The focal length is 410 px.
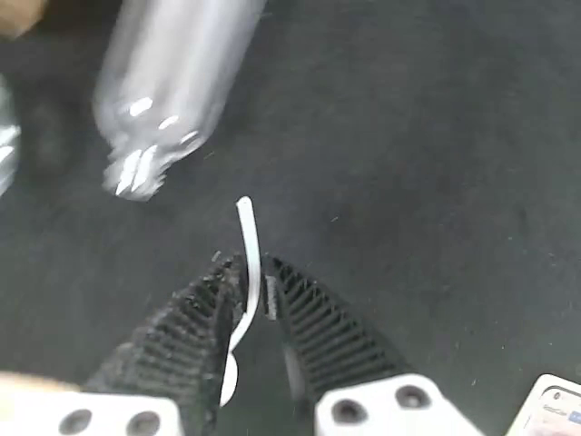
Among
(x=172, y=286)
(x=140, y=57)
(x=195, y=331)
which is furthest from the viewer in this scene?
(x=172, y=286)

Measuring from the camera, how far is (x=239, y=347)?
206 mm

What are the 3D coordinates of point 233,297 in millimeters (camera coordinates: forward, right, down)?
(118, -15, 24)

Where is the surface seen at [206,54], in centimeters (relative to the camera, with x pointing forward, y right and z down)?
(14.5, -2.8, -5.6)

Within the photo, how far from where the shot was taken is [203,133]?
7.05 inches

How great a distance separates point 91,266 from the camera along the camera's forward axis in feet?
0.596

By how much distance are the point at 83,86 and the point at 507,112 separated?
20.5 centimetres

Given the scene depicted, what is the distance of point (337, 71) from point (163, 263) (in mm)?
120

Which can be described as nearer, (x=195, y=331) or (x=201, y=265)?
(x=195, y=331)

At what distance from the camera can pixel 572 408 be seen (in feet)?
0.893

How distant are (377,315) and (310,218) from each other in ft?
0.221

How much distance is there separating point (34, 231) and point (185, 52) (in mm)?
99

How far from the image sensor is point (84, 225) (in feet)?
0.583

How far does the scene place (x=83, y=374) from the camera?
19.1cm

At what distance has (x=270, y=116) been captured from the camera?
18.7 cm

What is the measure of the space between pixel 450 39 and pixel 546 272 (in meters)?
0.147

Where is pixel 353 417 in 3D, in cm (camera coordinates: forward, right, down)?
(7.7, 1.3, 3.8)

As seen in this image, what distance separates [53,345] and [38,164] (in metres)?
0.080

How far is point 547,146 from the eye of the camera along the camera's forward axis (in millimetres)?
228

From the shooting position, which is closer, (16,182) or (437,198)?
(16,182)

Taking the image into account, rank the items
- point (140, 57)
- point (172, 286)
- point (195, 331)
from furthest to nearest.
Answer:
1. point (172, 286)
2. point (140, 57)
3. point (195, 331)

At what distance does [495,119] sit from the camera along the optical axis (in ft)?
0.710
